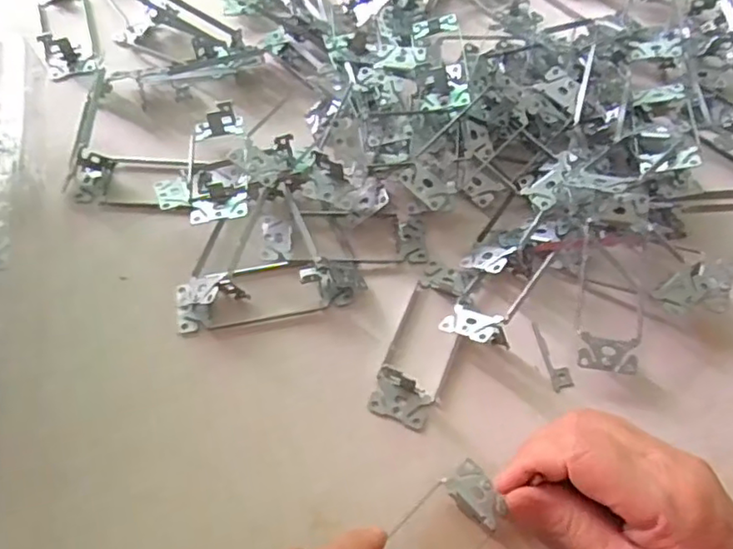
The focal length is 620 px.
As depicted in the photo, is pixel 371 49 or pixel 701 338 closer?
pixel 701 338

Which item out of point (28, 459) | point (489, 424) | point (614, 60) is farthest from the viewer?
point (614, 60)

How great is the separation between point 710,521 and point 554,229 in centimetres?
18.7

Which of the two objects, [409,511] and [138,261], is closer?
[409,511]

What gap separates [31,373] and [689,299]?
1.211ft

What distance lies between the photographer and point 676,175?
39.7 centimetres

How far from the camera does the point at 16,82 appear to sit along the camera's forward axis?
0.366 metres

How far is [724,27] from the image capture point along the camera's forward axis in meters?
0.480

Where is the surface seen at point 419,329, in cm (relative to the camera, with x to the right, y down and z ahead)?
(3.2, 3.3, 37.2)

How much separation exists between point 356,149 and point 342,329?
0.115 meters

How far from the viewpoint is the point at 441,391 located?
35.6 cm

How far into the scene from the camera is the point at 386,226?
0.401m

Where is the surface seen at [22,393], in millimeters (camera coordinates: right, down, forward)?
(-181, 62, 321)

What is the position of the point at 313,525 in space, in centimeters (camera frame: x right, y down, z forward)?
(-2.7, 12.9, 31.8)

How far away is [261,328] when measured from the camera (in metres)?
0.367

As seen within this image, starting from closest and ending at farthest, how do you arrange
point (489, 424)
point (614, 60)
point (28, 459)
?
point (28, 459), point (489, 424), point (614, 60)

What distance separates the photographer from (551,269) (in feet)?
1.299

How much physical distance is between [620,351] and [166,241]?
11.08 inches

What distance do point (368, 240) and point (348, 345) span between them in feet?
0.240

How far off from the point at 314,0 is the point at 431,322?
0.934 feet

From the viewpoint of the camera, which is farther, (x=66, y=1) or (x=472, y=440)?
(x=66, y=1)

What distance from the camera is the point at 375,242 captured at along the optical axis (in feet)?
1.302

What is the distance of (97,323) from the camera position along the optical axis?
35.5 centimetres
